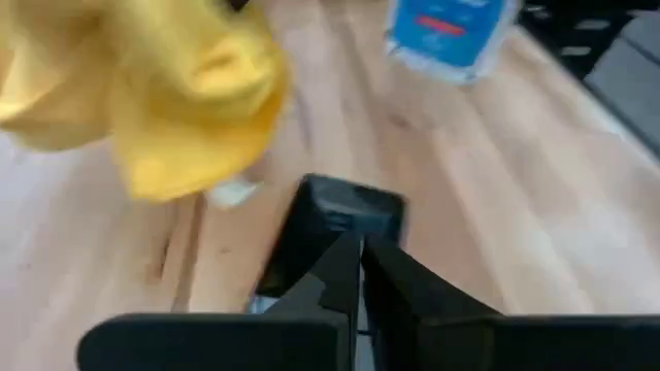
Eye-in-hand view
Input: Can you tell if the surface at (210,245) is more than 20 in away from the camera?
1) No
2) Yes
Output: 1
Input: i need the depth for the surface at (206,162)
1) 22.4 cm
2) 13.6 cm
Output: 2
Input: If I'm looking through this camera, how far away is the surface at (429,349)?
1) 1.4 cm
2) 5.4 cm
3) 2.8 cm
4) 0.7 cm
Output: 2
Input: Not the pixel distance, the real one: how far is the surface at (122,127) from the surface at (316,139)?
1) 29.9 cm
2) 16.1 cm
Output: 2
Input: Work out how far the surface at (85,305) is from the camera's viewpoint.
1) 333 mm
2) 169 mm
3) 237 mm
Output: 2
